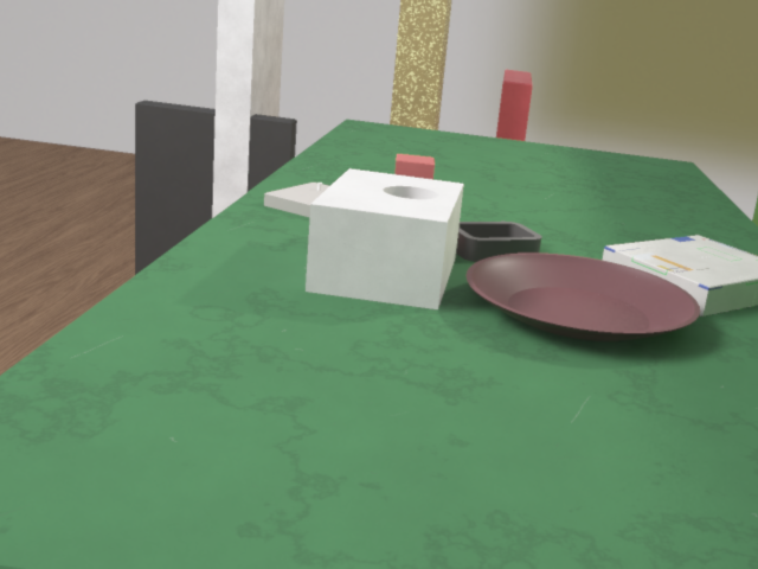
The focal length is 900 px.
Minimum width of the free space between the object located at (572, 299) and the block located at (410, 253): 1.6 centimeters
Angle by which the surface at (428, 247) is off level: 90°
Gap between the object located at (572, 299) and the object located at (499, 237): 4.0 centimeters
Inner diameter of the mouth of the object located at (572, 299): 17.0 centimeters
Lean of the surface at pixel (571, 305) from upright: 90°
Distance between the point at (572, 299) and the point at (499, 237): 15.6 centimeters
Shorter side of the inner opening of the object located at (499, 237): 4.6 centimeters
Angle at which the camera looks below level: 19°
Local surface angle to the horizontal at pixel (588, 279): 28°
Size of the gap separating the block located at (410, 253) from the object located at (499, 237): 0.8 centimeters
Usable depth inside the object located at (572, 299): 1.8 centimeters
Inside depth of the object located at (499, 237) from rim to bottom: 1.4 centimeters
